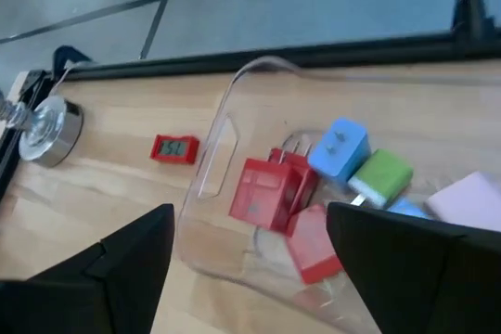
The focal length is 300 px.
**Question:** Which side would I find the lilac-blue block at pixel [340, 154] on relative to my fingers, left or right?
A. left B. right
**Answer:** B

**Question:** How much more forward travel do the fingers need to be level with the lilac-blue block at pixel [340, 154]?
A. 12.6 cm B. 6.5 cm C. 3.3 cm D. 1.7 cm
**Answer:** A

